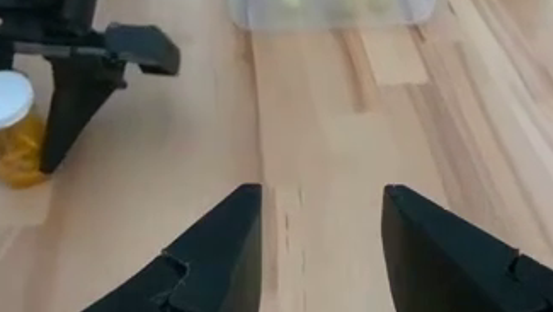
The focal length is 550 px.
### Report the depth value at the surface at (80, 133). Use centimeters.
About 40.1cm.

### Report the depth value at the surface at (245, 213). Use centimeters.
About 9.1cm.

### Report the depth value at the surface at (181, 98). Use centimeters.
About 42.6cm.

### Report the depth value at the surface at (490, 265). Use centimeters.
About 7.3cm.

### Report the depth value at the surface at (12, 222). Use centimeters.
About 35.0cm.

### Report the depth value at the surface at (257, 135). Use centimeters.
About 39.7cm.

